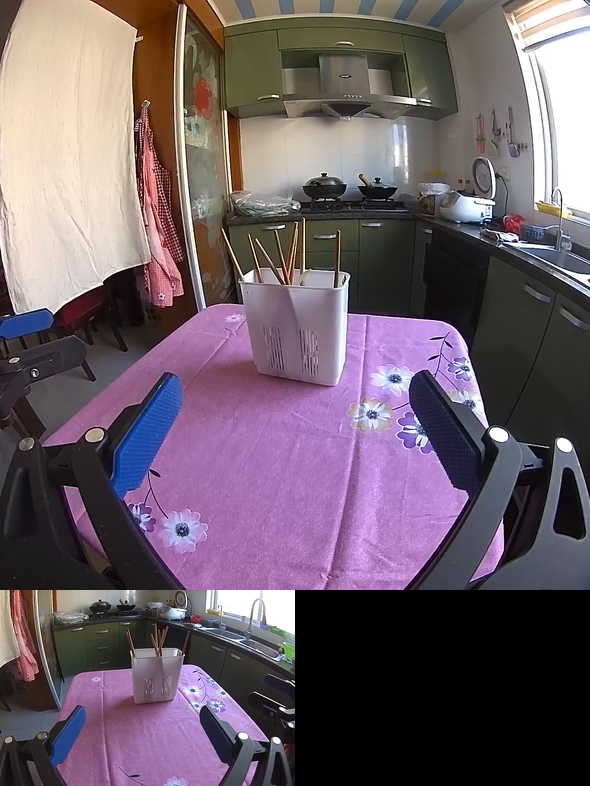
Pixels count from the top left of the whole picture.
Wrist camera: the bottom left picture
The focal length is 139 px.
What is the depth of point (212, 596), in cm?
147.6
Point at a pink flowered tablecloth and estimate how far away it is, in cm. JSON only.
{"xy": [139, 730], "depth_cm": 32.7}
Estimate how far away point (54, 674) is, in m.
1.33
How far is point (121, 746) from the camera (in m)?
0.28
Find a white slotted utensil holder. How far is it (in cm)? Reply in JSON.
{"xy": [156, 675], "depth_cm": 37.4}
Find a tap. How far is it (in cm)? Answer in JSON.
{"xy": [252, 614], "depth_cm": 89.4}
